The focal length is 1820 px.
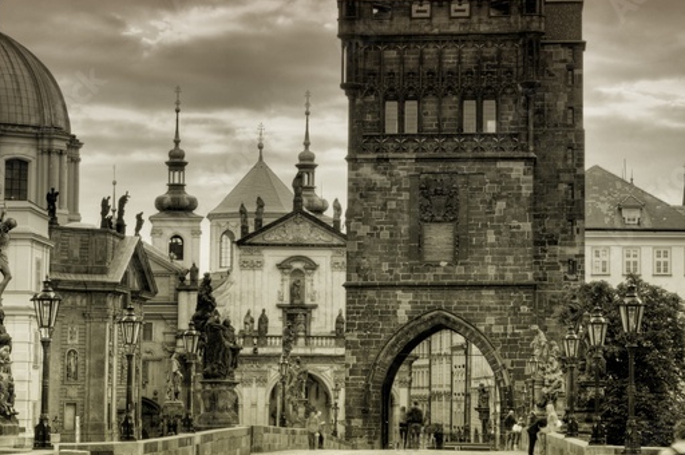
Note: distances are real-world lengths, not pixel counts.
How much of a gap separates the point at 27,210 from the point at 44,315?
45.1m

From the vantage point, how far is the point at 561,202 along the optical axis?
237 feet

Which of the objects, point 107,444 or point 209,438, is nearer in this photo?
point 107,444

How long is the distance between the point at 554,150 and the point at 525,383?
1024cm

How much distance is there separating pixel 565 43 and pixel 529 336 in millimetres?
12912

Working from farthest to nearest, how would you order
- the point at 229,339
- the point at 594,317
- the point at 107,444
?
the point at 229,339 → the point at 594,317 → the point at 107,444

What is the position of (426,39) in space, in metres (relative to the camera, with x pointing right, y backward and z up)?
(3.25, -70.87, 7.31)

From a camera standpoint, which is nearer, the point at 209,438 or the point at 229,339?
the point at 209,438

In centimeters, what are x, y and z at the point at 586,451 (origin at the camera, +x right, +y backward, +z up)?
(404, -3029, -370)

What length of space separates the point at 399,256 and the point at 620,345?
15.6 metres

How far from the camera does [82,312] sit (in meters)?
79.8

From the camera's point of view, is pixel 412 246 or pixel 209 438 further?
pixel 412 246

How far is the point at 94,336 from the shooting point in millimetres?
79716

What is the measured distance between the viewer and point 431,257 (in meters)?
70.0

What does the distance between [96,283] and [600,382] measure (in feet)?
150

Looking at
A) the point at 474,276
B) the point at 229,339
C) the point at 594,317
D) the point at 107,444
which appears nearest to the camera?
the point at 107,444

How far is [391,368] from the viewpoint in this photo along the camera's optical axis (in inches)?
2726

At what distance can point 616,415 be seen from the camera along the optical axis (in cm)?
6125

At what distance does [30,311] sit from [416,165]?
17917 mm

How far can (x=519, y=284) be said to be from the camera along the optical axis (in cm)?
6982

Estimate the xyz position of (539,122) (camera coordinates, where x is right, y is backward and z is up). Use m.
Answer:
(7.93, -73.41, 4.22)

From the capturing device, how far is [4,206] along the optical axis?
74090mm

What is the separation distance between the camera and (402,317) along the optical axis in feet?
229
